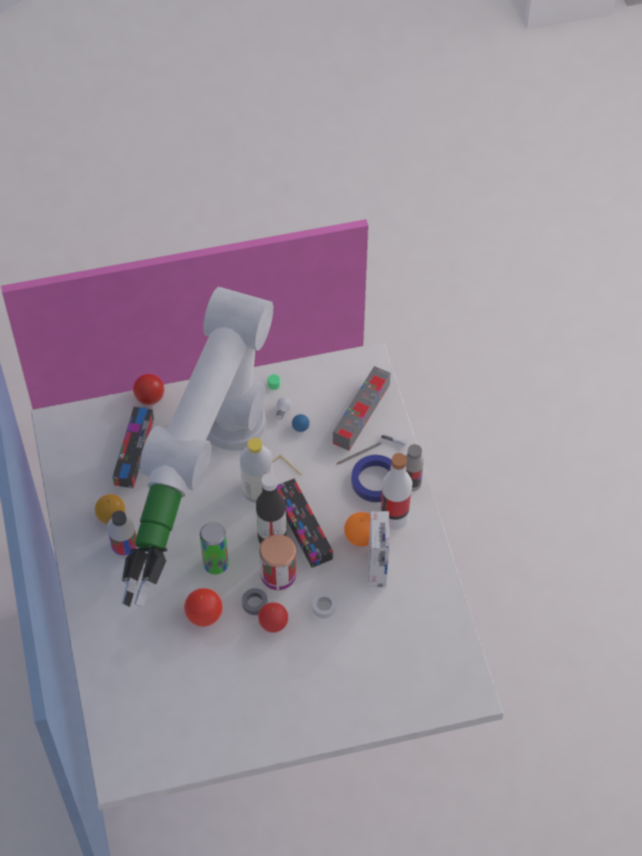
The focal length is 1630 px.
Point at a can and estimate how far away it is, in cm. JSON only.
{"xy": [277, 562], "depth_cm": 326.4}
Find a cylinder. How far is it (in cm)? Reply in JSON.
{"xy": [273, 382], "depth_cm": 360.6}
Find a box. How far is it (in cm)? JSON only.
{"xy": [379, 549], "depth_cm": 322.4}
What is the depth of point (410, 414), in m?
4.66
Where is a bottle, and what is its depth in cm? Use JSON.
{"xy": [415, 466], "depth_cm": 340.0}
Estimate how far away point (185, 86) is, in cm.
536.6
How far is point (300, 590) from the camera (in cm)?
335.3
